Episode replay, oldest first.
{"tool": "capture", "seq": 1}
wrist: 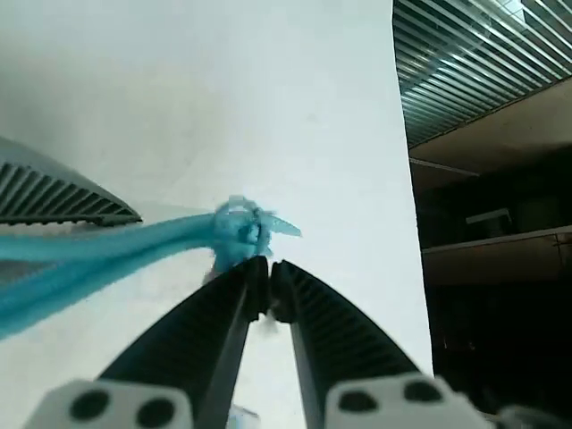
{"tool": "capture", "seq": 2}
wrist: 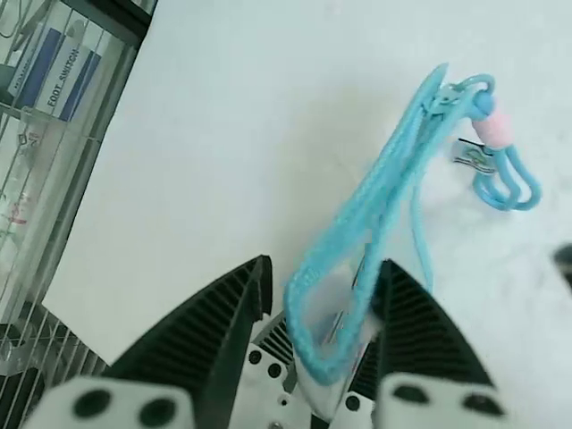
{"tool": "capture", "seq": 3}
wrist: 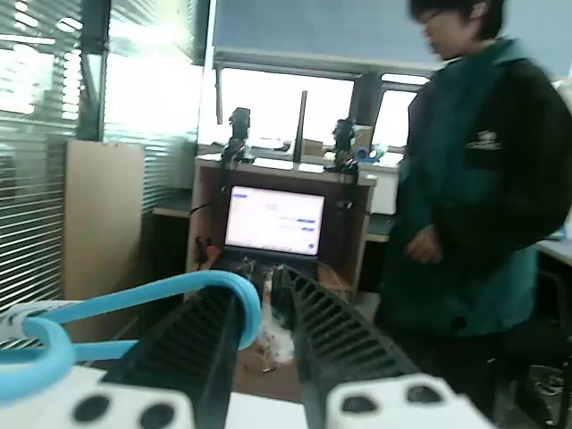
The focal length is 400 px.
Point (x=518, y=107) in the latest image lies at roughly 75.7 centimeters from the camera.
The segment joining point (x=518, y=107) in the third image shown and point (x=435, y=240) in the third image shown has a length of 31.0 centimeters.
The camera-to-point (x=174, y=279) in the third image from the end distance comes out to 33.3 centimeters.
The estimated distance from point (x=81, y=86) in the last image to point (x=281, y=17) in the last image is 146.6 centimeters.
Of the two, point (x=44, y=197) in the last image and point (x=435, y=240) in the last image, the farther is point (x=44, y=197) in the last image.
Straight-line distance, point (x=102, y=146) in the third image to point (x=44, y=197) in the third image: 34.9 centimeters.
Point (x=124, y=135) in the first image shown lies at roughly 33.4 centimeters from the camera.
